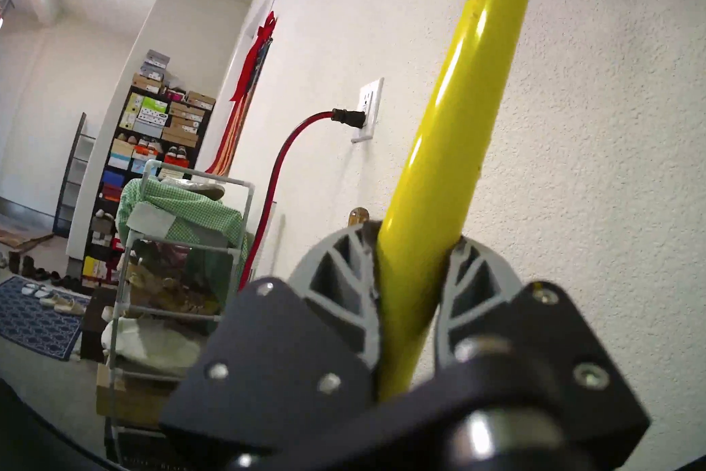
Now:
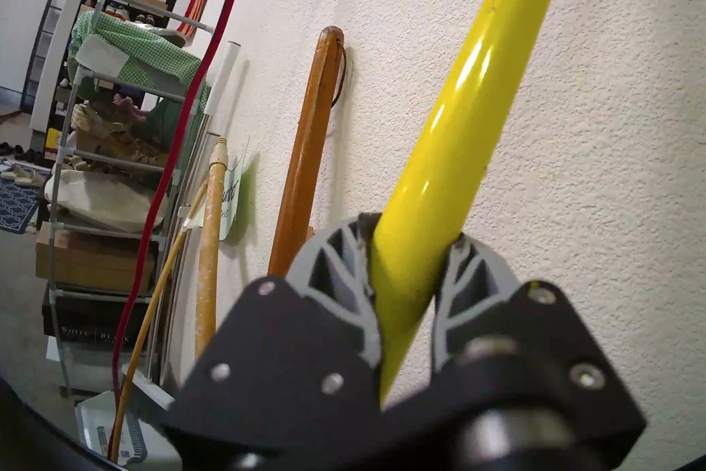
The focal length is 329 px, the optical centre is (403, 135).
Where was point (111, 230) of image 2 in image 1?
[165, 375]
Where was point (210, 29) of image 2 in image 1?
[247, 184]
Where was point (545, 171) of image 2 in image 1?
hidden
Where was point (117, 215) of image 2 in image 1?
[169, 360]
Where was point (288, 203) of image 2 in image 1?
hidden
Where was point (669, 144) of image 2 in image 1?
[626, 336]
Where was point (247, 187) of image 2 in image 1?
hidden
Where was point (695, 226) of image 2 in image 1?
[647, 395]
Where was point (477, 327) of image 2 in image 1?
on the gripper
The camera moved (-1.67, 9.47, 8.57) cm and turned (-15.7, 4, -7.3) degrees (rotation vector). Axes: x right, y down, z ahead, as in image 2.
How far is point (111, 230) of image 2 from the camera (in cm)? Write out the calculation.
Same point in image 1: (165, 375)
Lens distortion: too large to triangulate
Depth by eye: about 66.1 cm
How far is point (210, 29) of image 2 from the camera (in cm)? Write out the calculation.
Same point in image 1: (247, 184)
Lens distortion: too large to triangulate
Depth by eye: about 75.7 cm
